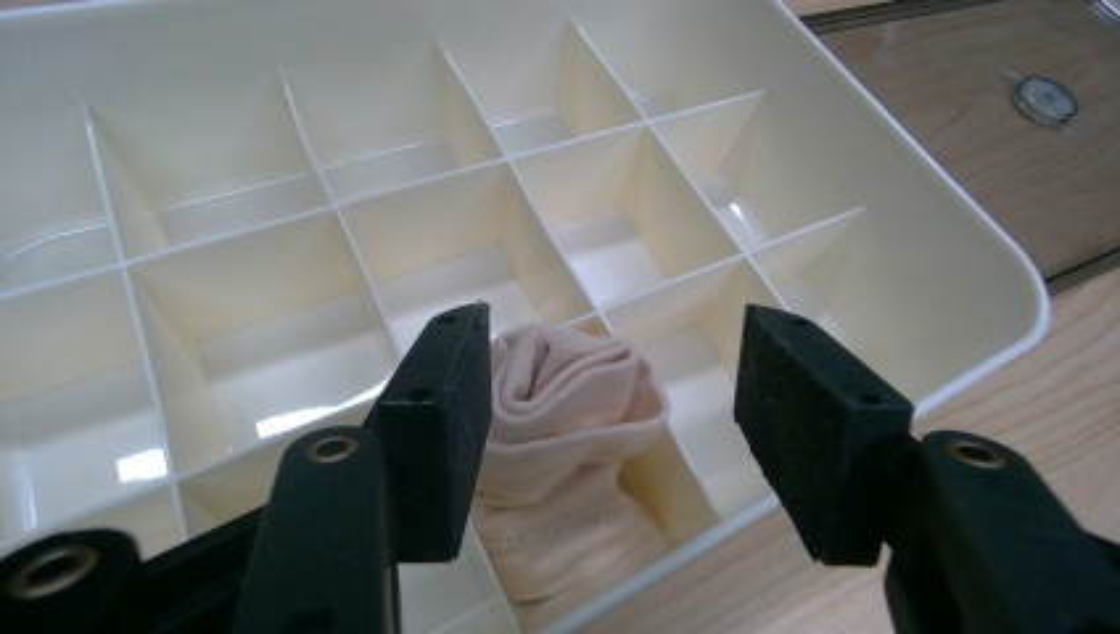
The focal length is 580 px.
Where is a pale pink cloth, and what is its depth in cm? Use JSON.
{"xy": [582, 405], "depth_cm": 13.8}
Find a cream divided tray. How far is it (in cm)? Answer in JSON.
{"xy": [183, 138], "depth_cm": 20.2}
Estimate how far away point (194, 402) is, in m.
0.167
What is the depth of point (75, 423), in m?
0.179
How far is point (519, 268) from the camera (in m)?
0.221
